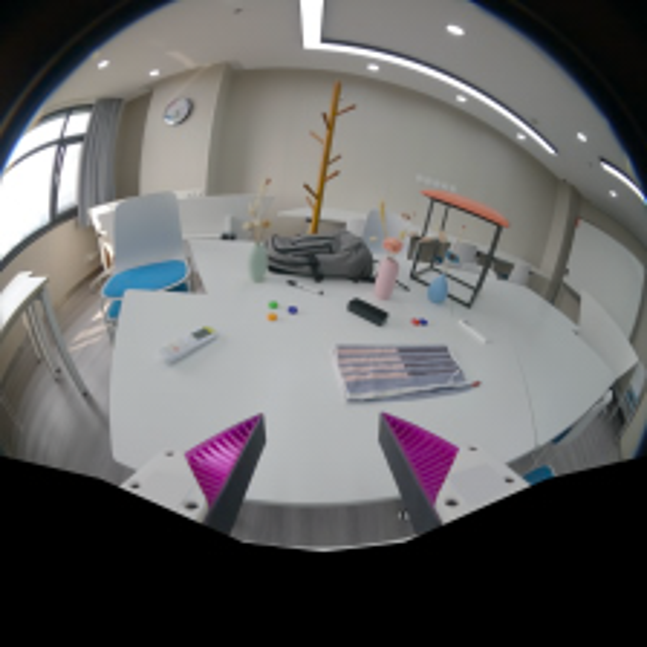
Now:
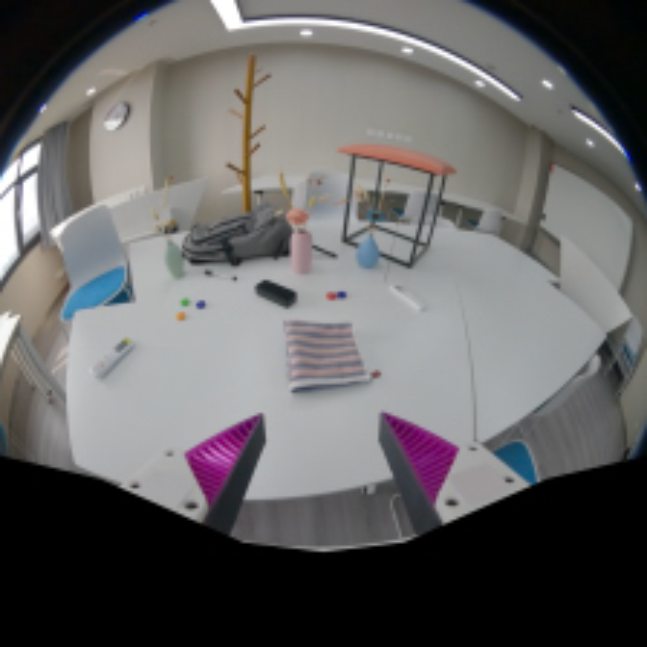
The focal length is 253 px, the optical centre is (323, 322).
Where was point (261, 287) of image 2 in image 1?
[353, 304]
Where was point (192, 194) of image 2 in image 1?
[255, 208]
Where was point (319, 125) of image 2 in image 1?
[373, 164]
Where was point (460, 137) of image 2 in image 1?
[499, 190]
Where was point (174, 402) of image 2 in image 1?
[280, 399]
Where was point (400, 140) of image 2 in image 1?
[445, 188]
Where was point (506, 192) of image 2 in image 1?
[535, 246]
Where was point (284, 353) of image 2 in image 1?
[388, 364]
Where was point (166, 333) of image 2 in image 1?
[256, 330]
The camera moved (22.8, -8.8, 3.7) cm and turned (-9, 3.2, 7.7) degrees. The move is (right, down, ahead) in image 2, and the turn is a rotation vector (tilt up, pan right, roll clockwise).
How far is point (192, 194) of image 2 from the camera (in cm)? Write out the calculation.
Same point in image 1: (255, 208)
Lens distortion: too large to triangulate
Estimated depth ~ 143.9 cm
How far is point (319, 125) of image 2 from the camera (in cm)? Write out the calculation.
Same point in image 1: (373, 164)
Lens distortion: too large to triangulate
Estimated depth ~ 215.7 cm
